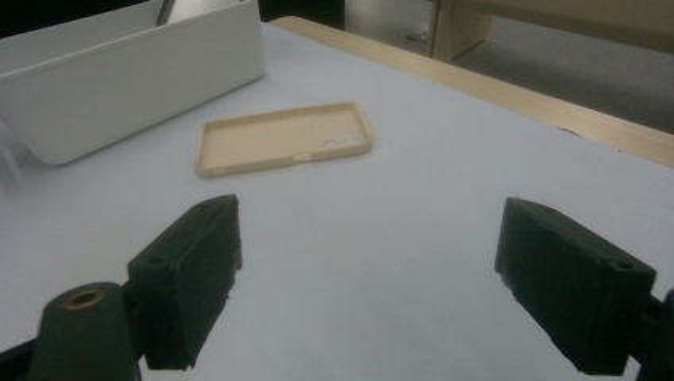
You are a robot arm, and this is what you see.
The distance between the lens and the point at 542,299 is 79 mm.
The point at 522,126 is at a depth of 345 mm.
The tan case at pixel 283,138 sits 349 mm from the camera.
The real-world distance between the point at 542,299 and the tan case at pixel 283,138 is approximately 298 mm.
